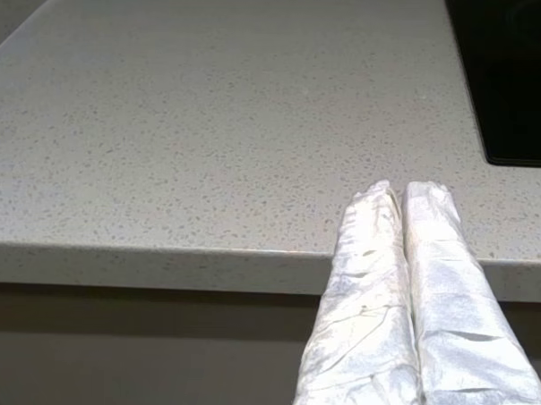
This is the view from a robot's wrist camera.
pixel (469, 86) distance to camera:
54 cm.
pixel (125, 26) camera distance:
67 cm.
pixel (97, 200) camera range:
44 cm.
